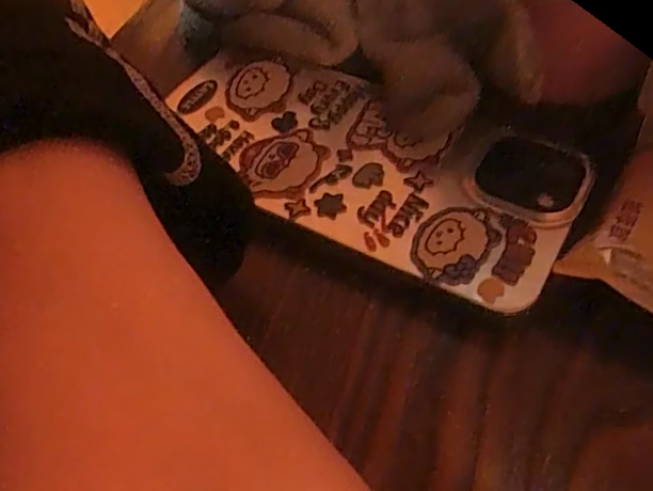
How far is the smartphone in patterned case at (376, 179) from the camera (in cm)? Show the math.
Opposite edges: (166, 102), (567, 237)
Physical size ≈ 13.6 cm
Size in the image = sqrt((567 - 166)^2 + (237 - 102)^2) = 423 px
Focal length ≈ 620 px
Depth = focal length * physical size / size in the image = 620 * 13.6 / 423 = 19.9 cm
